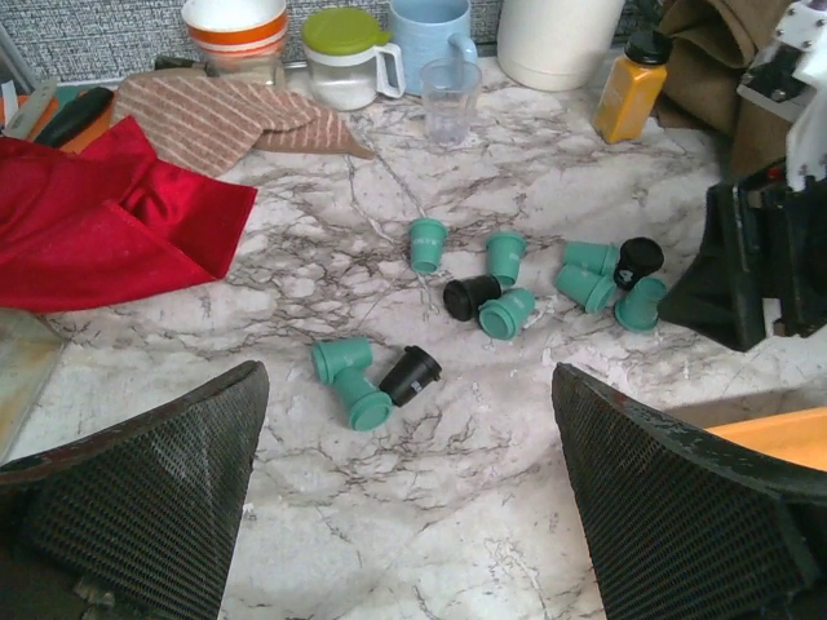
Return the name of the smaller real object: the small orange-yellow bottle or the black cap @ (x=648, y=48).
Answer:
The black cap.
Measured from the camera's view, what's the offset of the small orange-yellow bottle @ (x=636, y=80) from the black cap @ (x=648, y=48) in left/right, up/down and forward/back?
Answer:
Left by 0.6 cm, down by 2.6 cm, forward by 1.2 cm.
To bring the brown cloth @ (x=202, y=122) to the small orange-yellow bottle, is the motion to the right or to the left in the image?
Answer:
Right.
